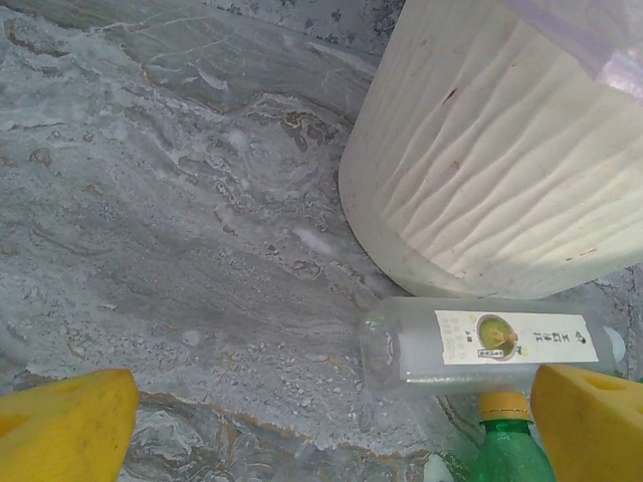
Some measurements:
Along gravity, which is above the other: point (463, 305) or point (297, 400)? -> point (463, 305)
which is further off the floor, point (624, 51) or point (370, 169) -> point (624, 51)
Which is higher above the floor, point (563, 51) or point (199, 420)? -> point (563, 51)
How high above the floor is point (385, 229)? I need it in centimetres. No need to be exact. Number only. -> 4
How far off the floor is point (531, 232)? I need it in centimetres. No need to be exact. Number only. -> 12
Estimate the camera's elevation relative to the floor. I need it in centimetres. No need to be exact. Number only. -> 26
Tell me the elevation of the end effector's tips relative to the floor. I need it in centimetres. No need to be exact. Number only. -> 16
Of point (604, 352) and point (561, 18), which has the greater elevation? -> point (561, 18)
